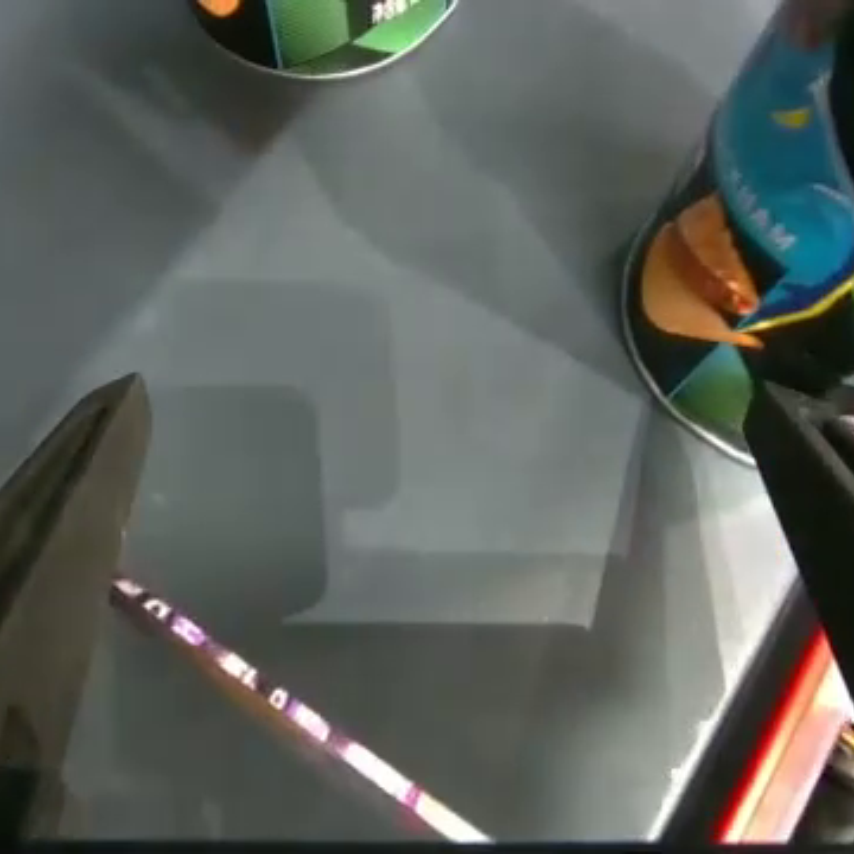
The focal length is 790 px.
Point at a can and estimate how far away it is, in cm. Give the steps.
Pixel: (314, 39)
Opposite edges: (214, 39), (425, 39)
Size in the image = 425 - 214 = 211 px
Actual size ≈ 4.9 cm
Distance = focal length × actual size / size in the image = 790 × 4.9 / 211 = 18.3 cm
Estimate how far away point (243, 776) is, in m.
0.139
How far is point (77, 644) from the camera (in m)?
0.097
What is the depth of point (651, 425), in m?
0.155
